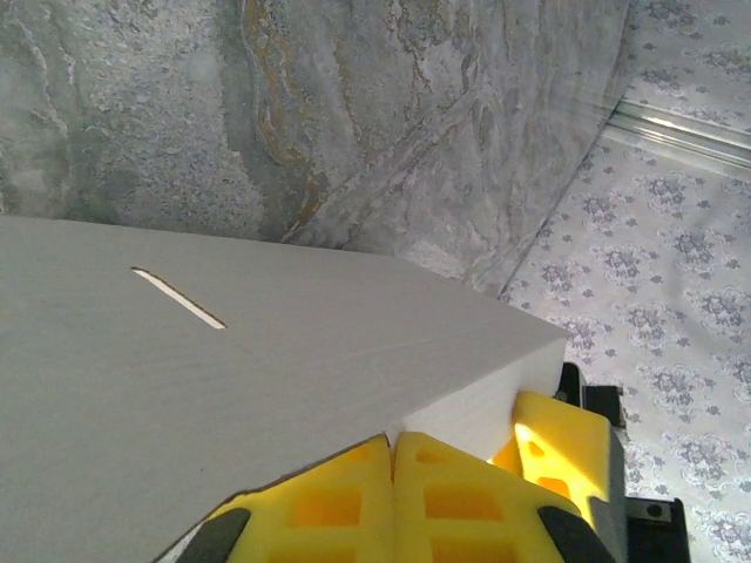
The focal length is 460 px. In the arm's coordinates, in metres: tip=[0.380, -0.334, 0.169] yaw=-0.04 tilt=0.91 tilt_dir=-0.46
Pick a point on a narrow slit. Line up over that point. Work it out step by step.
Narrow slit: pixel (178, 298)
Going straight down, the gripper lands at: (277, 364)
Error right in the picture: about -0.004 m
Error up in the picture: about 0.002 m
Picture right, in the arm's axes = (cos(yaw), sin(yaw)) = (cos(-0.04), sin(-0.04)) = (0.999, -0.040)
Picture up, in the arm's axes = (-sin(yaw), cos(yaw)) = (0.040, 0.999)
Move = error right * picture right + error up * picture up = -0.004 * (0.999, -0.040) + 0.002 * (0.040, 0.999) = (-0.004, 0.002) m
Goal = tip + move = (0.380, -0.334) + (-0.004, 0.002) = (0.376, -0.332) m
Length of the move = sqrt((-0.004)^2 + 0.002^2) = 0.004 m
Lined up before the move (within 0.02 m)? 0.004 < 0.02, so yes
